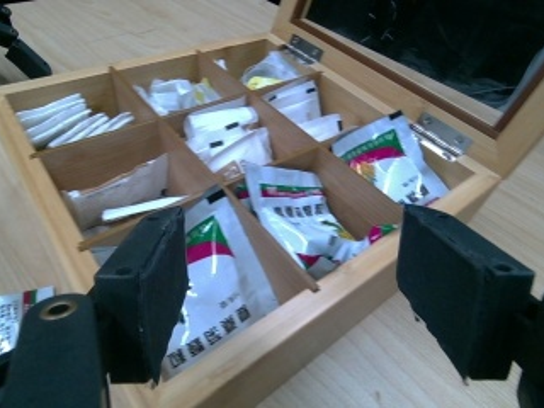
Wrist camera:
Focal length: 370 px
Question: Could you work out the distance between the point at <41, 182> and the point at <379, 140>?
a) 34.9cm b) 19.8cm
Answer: b

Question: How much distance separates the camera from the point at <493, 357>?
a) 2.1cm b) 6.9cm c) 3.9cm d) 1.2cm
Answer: b

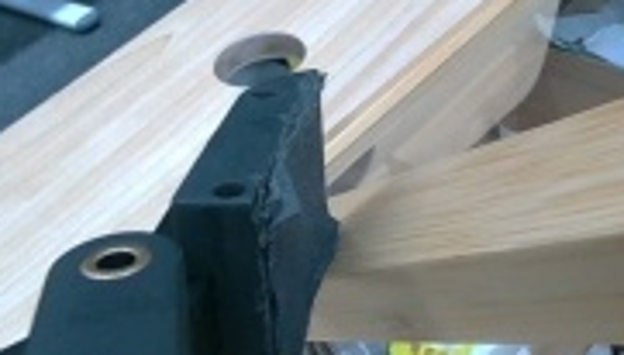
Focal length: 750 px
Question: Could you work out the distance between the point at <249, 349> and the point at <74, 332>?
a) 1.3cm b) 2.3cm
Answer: b

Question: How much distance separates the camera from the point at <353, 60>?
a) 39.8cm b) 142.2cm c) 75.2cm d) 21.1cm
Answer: a

